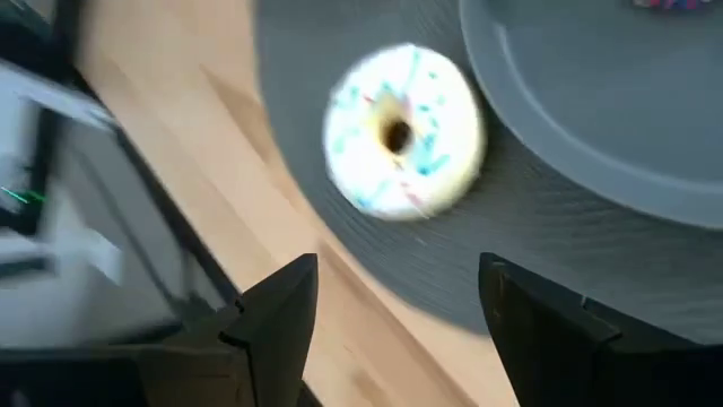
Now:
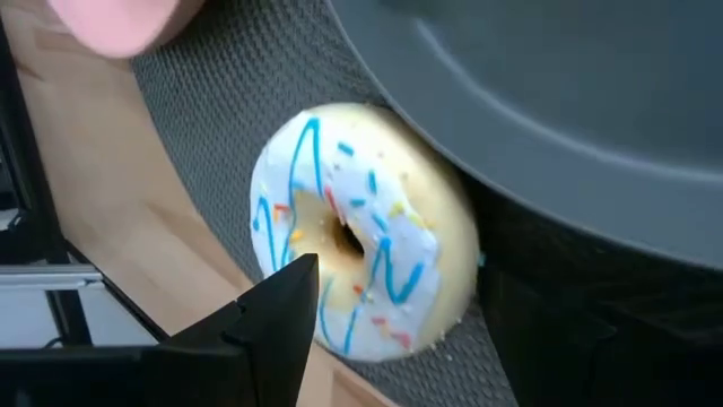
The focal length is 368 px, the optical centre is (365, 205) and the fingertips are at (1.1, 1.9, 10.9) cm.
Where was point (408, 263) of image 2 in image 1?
[438, 153]
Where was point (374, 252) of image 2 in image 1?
[421, 141]
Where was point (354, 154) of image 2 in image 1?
[436, 80]
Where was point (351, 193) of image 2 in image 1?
[423, 102]
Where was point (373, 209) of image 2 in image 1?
[434, 115]
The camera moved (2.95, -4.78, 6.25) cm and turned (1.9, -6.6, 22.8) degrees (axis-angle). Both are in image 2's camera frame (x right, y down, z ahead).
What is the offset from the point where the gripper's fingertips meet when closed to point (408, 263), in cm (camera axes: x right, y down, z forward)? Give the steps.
In image 1: (438, 153)
Lens distortion: small
Without the rotation = (438, 153) rotated by (-1.9, 6.6, -22.8) degrees = (457, 131)
Parallax in y = 131 - 263 = -132 px
Pixels from centre = 131 - 205 = -74 px
Depth = (focal length * move down - pixels from centre * move ahead) / parallax = (368 * (-4.78) - (-74) * 6.25) / (-132) = (-1759.04 - (-462.5)) / (-132) = -1296.54 / (-132) = 9.8 cm
Right of the camera = (x - centre x) * depth / focal length = (408 - 365) * 9.8 / 368 = 1.1 cm
Down from the camera = (y - centre y) * depth / focal length = (263 - 205) * 9.8 / 368 = 1.5 cm
From the fingertips = (right, down, depth) - fingertips = (1.1, 1.5, 9.8) - (1.1, 1.9, 10.9) = (0.0, -0.4, -1.1) cm
Between the fingers? yes
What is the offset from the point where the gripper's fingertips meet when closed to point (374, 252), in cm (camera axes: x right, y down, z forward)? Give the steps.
In image 1: (421, 141)
Lens distortion: small
Without the rotation = (421, 141) rotated by (-1.9, 6.6, -22.8) degrees = (436, 127)
Parallax in y = 127 - 252 = -125 px
Pixels from centre = 127 - 205 = -78 px
Depth = (focal length * move down - pixels from centre * move ahead) / parallax = (368 * (-4.78) - (-78) * 6.25) / (-125) = (-1759.04 - (-487.5)) / (-125) = -1271.54 / (-125) = 10.2 cm
Right of the camera = (x - centre x) * depth / focal length = (374 - 365) * 10.2 / 368 = 0.2 cm
Down from the camera = (y - centre y) * depth / focal length = (252 - 205) * 10.2 / 368 = 1.3 cm
From the fingertips = (right, down, depth) - fingertips = (0.2, 1.3, 10.2) - (1.1, 1.9, 10.9) = (-0.9, -0.6, -0.7) cm
Between the fingers? yes
